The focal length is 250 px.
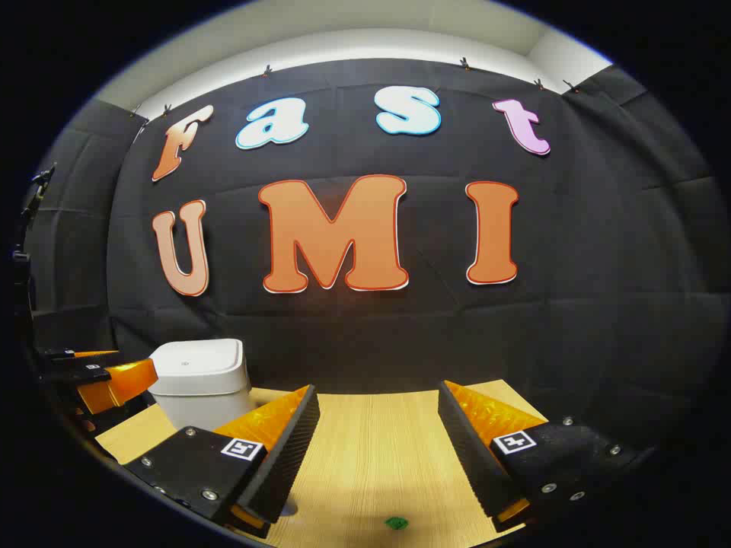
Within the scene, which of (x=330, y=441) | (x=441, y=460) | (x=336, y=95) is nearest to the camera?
(x=441, y=460)

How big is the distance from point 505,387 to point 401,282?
550mm

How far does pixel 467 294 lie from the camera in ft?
2.125

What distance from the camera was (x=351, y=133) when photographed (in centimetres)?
57.7

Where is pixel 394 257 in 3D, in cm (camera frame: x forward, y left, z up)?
(61.8, -7.2, 4.7)

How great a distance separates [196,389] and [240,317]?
13.82 inches

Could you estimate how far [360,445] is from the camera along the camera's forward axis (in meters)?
0.438

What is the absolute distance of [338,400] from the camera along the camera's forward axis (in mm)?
647

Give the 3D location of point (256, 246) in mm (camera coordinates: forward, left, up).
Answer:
(625, 300, 88)

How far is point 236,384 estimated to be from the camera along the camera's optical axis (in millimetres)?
366

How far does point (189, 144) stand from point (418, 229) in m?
0.851

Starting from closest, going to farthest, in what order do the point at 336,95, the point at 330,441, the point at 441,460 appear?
the point at 441,460, the point at 330,441, the point at 336,95

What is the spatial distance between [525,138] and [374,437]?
1114 mm

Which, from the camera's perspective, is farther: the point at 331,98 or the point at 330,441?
the point at 331,98

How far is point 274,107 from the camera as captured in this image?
0.564 metres

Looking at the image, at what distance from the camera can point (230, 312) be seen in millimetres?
657

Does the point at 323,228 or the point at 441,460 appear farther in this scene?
the point at 323,228

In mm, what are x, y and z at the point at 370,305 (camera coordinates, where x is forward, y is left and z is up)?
(647, -13, -95)

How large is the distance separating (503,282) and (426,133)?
540 mm

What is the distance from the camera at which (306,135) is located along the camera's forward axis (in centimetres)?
57.9

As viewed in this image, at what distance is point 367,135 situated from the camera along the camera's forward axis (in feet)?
1.896

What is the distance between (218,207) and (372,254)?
0.480 metres
